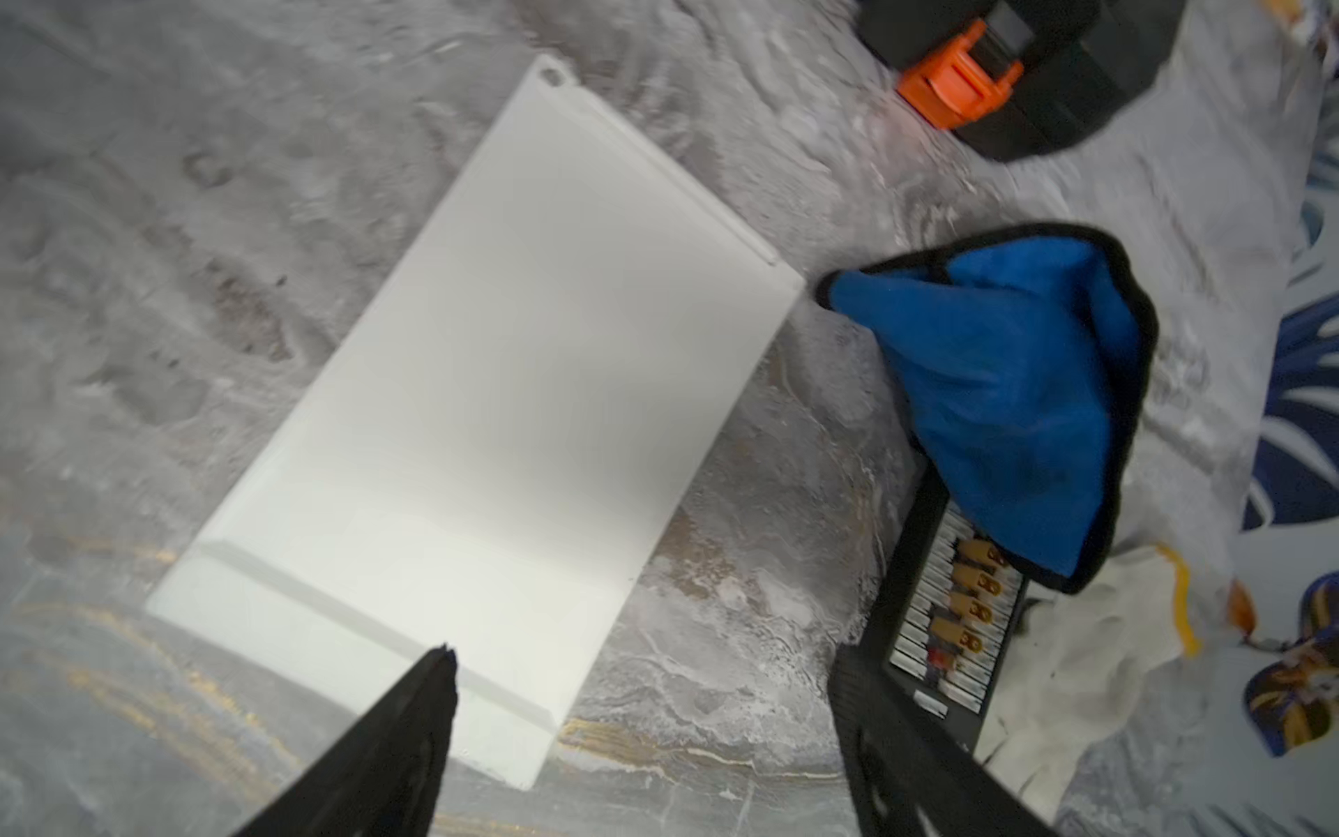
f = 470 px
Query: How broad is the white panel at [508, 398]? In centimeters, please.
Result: 15.3 cm
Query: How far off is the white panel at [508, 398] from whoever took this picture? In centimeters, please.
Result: 20.2 cm
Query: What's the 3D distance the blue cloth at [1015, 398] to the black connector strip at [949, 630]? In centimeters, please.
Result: 11.5 cm
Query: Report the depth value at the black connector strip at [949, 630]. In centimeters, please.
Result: 24.3 cm
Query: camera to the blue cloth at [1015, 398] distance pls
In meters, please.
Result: 0.227 m
